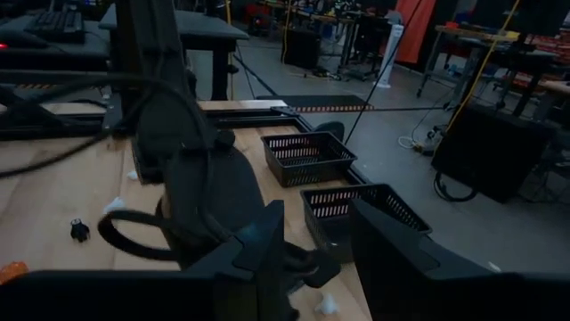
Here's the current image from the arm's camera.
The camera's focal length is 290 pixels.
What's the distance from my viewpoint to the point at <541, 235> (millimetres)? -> 1810 mm
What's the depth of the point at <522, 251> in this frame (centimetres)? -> 165.8 cm
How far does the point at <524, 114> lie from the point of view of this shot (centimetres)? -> 244.6 cm
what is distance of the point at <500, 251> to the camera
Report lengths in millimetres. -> 1640 mm
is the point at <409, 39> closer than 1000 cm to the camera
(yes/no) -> yes
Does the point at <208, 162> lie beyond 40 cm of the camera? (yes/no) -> no
